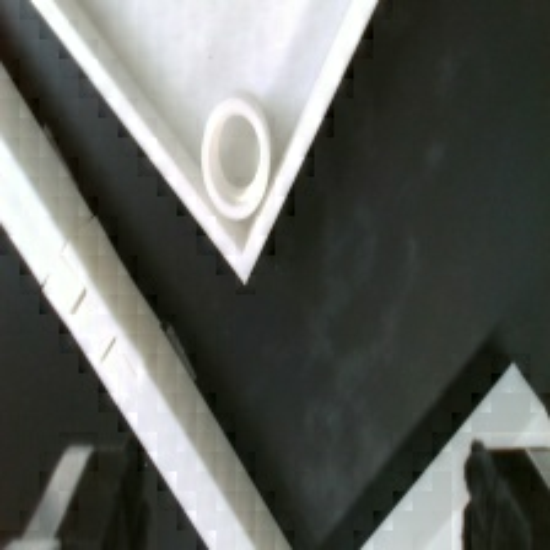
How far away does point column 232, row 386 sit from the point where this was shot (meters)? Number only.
0.235

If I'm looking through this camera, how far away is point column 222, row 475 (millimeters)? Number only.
219

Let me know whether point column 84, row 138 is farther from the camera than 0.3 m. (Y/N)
N

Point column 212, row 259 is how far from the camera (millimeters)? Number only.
221

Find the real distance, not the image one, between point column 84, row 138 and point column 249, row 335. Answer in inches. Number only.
4.3

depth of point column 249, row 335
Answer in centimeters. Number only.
22.9

